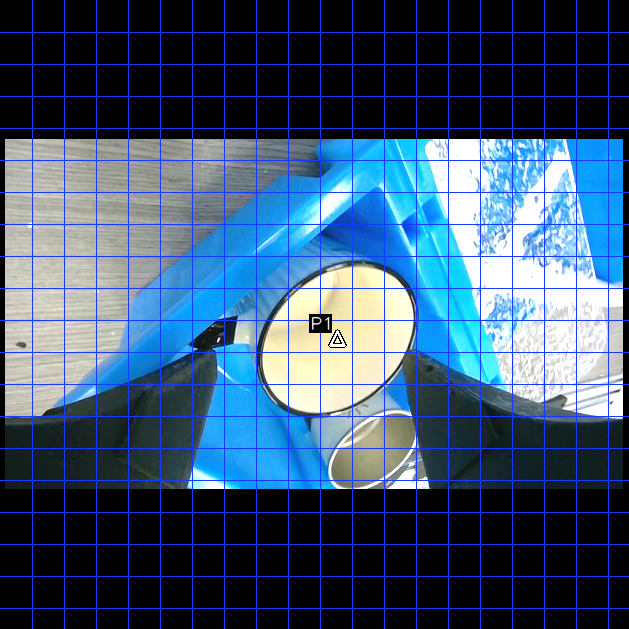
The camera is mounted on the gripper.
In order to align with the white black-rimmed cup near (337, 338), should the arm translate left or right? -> Right
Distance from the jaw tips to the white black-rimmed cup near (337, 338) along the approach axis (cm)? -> 3.8 centimeters
